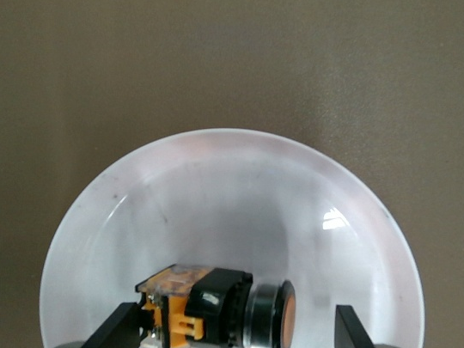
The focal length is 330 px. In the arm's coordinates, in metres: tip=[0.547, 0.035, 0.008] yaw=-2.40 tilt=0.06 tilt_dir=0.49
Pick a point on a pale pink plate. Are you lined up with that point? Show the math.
Pale pink plate: pixel (235, 199)
Where the gripper would land: (240, 313)
Error right in the picture ≈ -0.002 m
Error up in the picture ≈ 0.055 m
Picture right, in the arm's axes = (cos(yaw), sin(yaw)) = (cos(-2.40), sin(-2.40)) = (-0.737, -0.675)
Picture up, in the arm's axes = (-sin(yaw), cos(yaw)) = (0.675, -0.737)
Move = error right × picture right + error up × picture up = -0.002 × (-0.737, -0.675) + 0.055 × (0.675, -0.737) = (0.039, -0.039) m
Target = tip + move = (0.547, 0.035) + (0.039, -0.039) = (0.586, -0.004) m
Distance to move = √(0.039² + (-0.039)²) = 0.055 m
Lined up (within 0.02 m)? 0.055 ≥ 0.02, so no
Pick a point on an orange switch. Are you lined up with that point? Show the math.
Orange switch: pixel (217, 315)
Where the gripper would land: (240, 313)
Error right in the picture ≈ -0.006 m
Error up in the picture ≈ 0.013 m
Picture right, in the arm's axes = (cos(yaw), sin(yaw)) = (cos(-2.40), sin(-2.40)) = (-0.737, -0.675)
Picture up, in the arm's axes = (-sin(yaw), cos(yaw)) = (0.675, -0.737)
Move = error right × picture right + error up × picture up = -0.006 × (-0.737, -0.675) + 0.013 × (0.675, -0.737) = (0.013, -0.006) m
Target = tip + move = (0.547, 0.035) + (0.013, -0.006) = (0.560, 0.029) m
Distance to move = √(0.013² + (-0.006)²) = 0.014 m
Lined up (within 0.02 m)? 0.014 < 0.02, so yes
